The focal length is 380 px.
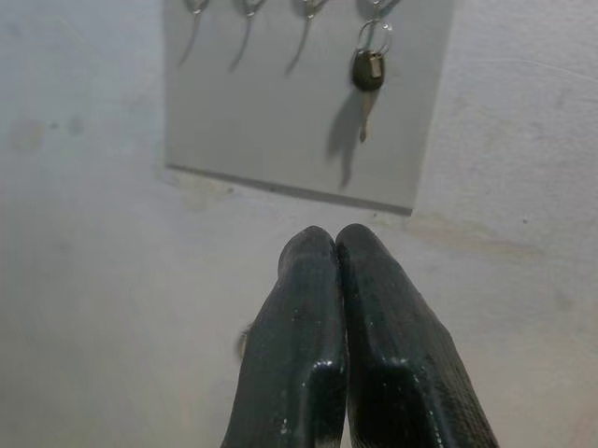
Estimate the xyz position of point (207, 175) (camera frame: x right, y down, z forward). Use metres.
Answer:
(-0.103, -0.049, 0.421)

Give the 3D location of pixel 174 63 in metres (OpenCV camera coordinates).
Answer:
(-0.134, -0.167, 0.398)

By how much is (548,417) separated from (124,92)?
22.44 inches

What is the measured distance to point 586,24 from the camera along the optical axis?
0.281m

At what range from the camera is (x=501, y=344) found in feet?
1.185

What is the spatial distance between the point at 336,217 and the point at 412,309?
31.6cm

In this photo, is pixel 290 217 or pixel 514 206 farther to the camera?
pixel 290 217

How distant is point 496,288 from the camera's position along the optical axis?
34.9 cm

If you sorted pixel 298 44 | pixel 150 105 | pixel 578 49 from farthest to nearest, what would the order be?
pixel 150 105 > pixel 298 44 > pixel 578 49

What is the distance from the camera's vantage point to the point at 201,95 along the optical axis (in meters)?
0.396

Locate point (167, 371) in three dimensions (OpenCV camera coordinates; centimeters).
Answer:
(-18.7, 21.9, 52.6)

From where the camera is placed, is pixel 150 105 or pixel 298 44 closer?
pixel 298 44

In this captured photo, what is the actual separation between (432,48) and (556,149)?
0.134 m

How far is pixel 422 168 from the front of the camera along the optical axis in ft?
1.122

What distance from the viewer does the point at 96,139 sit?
464mm

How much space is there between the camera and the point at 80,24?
16.94 inches

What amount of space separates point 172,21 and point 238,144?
0.472 feet

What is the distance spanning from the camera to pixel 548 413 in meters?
0.363

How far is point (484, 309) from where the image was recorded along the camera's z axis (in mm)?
358

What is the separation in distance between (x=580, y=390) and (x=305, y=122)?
1.198 ft

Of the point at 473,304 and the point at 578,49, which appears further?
the point at 473,304

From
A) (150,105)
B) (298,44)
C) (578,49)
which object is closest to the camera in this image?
(578,49)

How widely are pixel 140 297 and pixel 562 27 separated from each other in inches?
21.28
